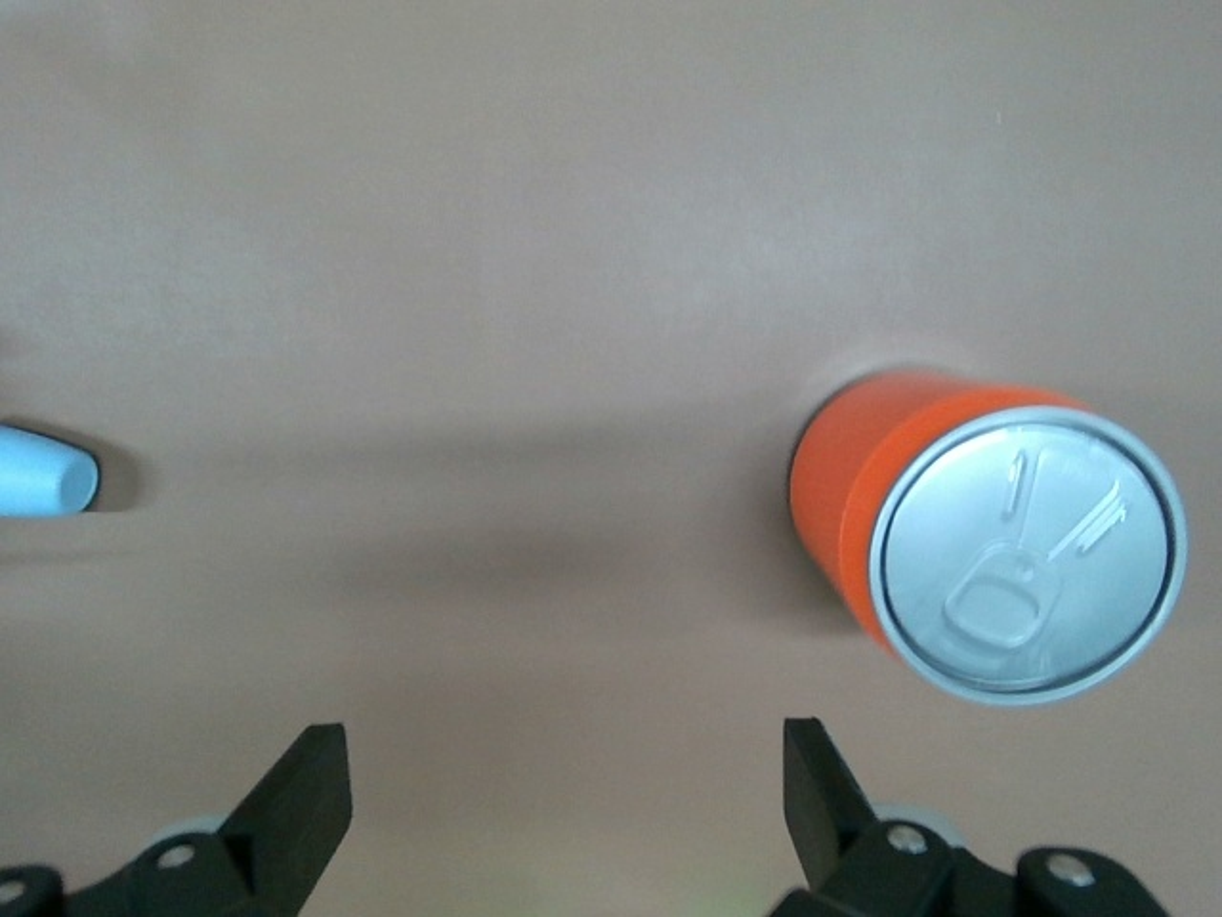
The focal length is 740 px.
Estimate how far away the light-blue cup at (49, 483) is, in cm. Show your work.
Real size ≈ 6.2 cm
Edges: (49, 440), (49, 516)
Size in the image = 516 − 440 = 76 px
Distance from the camera = focal length × real size ÷ size in the image = 740 × 6.2 ÷ 76 = 60.4 cm
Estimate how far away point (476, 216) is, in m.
0.575
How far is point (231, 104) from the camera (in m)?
0.573
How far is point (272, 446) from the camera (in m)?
0.622
